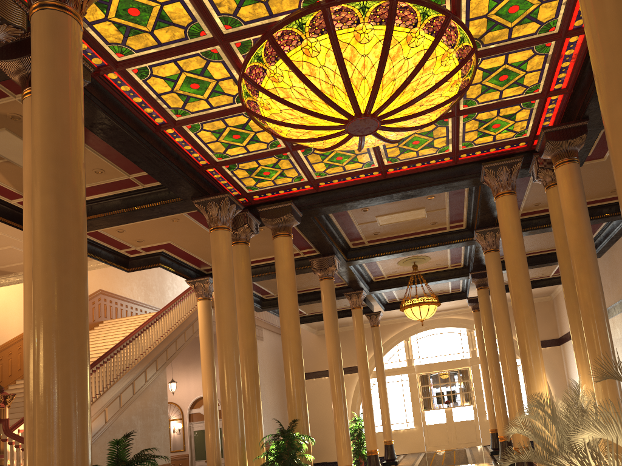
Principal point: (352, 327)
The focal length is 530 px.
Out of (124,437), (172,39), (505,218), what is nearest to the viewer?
(124,437)

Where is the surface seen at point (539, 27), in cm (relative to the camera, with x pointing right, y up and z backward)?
(211, 346, -609)

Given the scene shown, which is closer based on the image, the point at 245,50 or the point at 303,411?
the point at 245,50

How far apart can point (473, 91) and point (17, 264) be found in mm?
10532

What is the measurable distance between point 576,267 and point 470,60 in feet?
10.8

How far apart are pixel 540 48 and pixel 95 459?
11.4 m

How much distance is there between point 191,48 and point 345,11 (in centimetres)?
172

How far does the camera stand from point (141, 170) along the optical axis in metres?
8.29

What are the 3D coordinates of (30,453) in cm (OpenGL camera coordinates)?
(-267, -106, -440)

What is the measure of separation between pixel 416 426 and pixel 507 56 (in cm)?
1945

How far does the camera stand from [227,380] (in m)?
8.36

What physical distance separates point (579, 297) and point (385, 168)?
3.86m

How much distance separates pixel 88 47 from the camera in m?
5.56

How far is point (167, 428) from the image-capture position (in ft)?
48.4

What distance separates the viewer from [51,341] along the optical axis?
11.7ft

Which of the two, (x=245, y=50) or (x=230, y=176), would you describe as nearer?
(x=245, y=50)

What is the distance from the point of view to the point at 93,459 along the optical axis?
11592 millimetres

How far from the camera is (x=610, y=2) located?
3.17 m

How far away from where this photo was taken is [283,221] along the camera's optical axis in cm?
944

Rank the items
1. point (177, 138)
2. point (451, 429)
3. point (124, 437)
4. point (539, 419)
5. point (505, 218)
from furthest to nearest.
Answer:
point (451, 429) → point (505, 218) → point (539, 419) → point (177, 138) → point (124, 437)

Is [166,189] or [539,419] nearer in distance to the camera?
[539,419]

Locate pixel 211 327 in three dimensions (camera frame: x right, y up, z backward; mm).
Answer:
(-3551, -9, -13307)

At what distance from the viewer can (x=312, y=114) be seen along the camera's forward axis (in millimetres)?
6365
